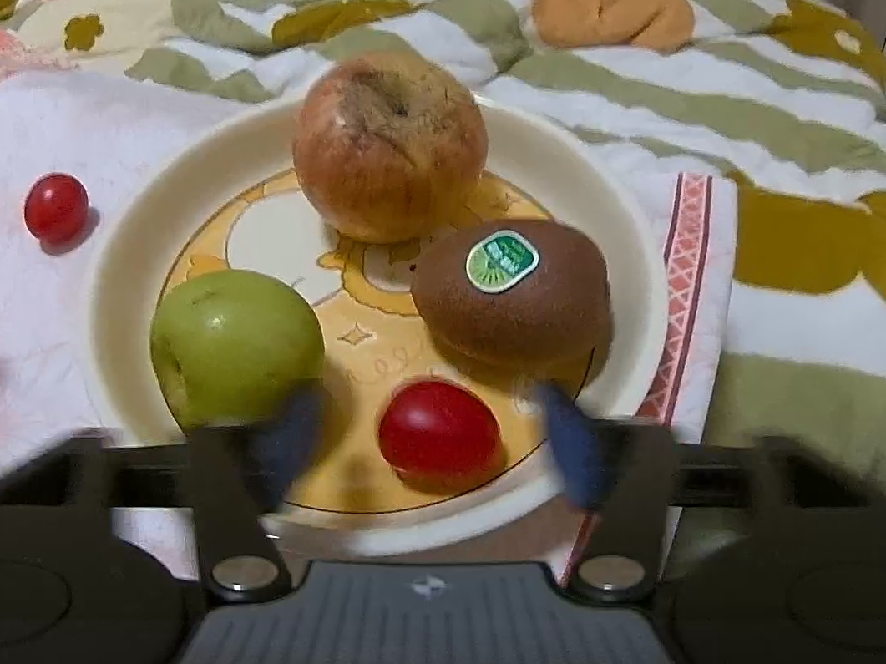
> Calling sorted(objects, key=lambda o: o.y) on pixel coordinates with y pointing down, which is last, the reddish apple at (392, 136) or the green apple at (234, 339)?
the green apple
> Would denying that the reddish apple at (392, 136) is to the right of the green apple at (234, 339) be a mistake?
yes
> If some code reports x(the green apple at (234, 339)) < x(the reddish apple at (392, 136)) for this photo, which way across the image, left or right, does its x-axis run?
right
